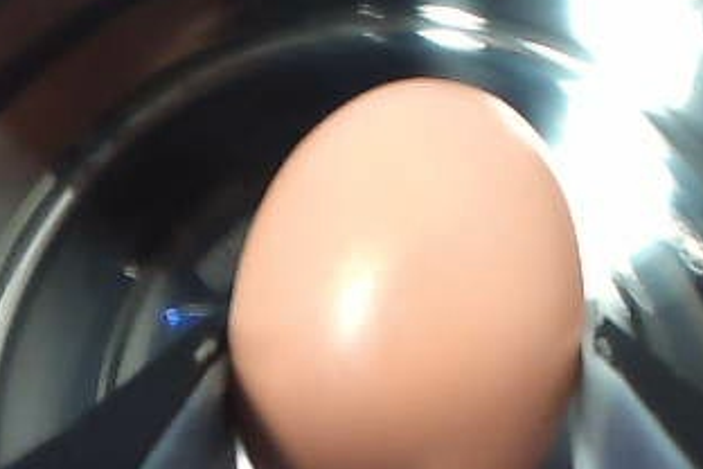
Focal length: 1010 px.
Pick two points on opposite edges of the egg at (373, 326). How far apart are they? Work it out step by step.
Real span ≈ 4.0 cm
Opposite edges: (230, 326), (582, 326)
Apparent span = 582 − 230 = 352 px
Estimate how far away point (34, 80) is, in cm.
21.9
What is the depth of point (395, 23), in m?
0.231
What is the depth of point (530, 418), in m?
0.107
